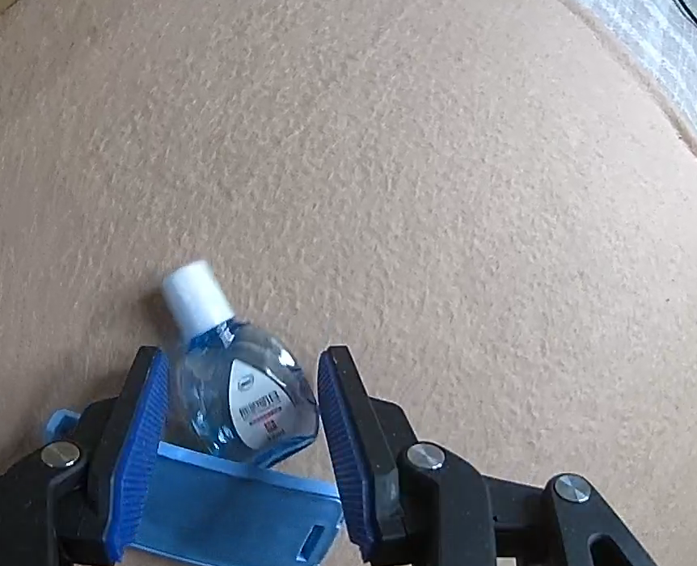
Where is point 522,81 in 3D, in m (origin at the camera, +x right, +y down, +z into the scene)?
(0.072, -0.076, 0.179)

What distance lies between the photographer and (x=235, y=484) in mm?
114

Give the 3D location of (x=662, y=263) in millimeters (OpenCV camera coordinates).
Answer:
(137, -5, 186)

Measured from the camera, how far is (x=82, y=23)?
0.441ft

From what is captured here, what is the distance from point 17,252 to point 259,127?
0.08m

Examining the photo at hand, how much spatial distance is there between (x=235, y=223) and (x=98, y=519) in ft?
0.31

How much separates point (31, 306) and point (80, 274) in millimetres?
17

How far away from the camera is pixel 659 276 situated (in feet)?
0.60

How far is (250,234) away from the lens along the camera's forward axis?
139mm

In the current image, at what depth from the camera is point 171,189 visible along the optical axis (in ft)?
0.44

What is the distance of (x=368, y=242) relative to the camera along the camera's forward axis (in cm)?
14.9

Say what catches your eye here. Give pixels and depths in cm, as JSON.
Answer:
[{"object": "flat blue plastic tag", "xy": [232, 521], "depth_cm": 11.5}]

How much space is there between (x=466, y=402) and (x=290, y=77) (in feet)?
0.38

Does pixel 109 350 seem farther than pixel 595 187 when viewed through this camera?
No

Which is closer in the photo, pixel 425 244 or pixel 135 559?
pixel 135 559

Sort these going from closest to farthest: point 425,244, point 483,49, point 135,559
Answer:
point 135,559 → point 425,244 → point 483,49

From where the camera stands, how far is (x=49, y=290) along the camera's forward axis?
121mm

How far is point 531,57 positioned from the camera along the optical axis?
0.18 m
